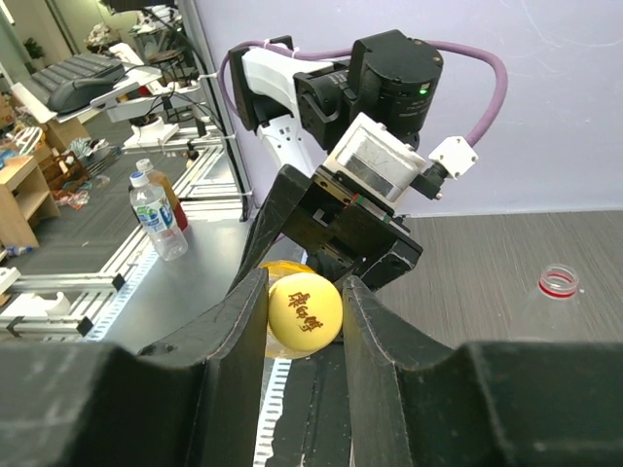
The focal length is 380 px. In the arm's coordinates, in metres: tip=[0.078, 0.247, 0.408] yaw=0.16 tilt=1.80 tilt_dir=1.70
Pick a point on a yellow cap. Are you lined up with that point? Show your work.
Yellow cap: at (304, 301)
Going straight down, the gripper lands at: (305, 279)
Error right in the picture ≈ -0.001 m
Error up in the picture ≈ -0.010 m
Picture right, in the arm's axes = (cos(yaw), sin(yaw)) = (cos(0.16), sin(0.16)) = (0.987, 0.159)
Picture up, in the arm's axes = (-sin(yaw), cos(yaw)) = (-0.159, 0.987)
Move = error right × picture right + error up × picture up = -0.001 × (0.987, 0.159) + (-0.010) × (-0.159, 0.987) = (0.001, -0.010) m
Goal = tip + move = (0.078, 0.247) + (0.001, -0.010) = (0.079, 0.237) m
Length of the move = √(0.001² + (-0.010)²) = 0.010 m
Lined up (within 0.02 m)? 0.010 < 0.02, so yes
